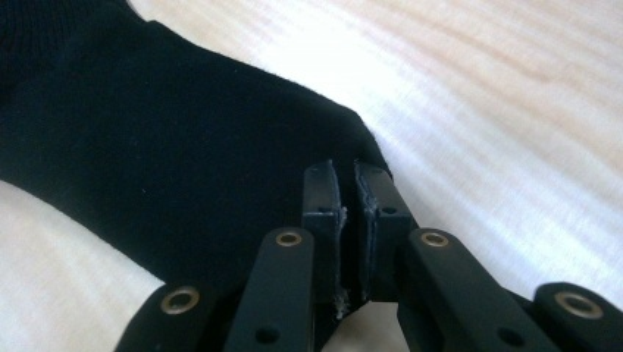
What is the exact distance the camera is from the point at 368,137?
4.10 inches

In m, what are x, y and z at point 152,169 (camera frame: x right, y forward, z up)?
(-0.056, 0.112, 0.002)

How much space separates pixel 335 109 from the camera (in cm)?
10.6

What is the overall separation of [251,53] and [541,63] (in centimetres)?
12.0

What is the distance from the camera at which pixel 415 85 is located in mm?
130

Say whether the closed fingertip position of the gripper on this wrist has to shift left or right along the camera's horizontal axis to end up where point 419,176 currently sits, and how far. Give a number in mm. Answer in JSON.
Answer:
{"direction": "right", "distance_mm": 31}

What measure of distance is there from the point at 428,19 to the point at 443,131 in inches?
2.12

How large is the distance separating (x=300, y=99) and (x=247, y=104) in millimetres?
20

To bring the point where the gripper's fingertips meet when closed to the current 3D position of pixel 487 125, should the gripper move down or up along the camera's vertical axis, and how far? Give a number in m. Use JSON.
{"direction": "up", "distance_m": 0.026}

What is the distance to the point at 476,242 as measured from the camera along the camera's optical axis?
109mm

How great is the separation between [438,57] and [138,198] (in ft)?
0.419

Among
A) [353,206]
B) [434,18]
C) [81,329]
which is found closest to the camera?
[353,206]

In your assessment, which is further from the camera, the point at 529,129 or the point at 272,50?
the point at 272,50

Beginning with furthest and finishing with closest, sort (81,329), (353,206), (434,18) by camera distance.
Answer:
(434,18), (81,329), (353,206)

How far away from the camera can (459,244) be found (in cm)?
6.9

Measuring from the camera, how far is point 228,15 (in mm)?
153

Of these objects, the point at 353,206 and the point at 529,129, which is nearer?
the point at 353,206

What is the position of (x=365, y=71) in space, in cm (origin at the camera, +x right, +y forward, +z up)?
(2.3, 13.5, 4.4)

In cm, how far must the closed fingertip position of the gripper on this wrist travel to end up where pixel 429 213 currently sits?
3.4

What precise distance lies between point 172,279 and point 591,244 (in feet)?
0.442

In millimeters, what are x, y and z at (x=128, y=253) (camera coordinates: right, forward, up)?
(-57, 100, -24)

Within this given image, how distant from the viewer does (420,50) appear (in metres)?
0.135

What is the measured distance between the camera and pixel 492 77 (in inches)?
5.01

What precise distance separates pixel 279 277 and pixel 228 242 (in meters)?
0.042

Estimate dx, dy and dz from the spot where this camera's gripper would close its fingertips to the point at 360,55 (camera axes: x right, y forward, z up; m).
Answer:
(0.013, 0.025, 0.059)

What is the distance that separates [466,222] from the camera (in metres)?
0.111
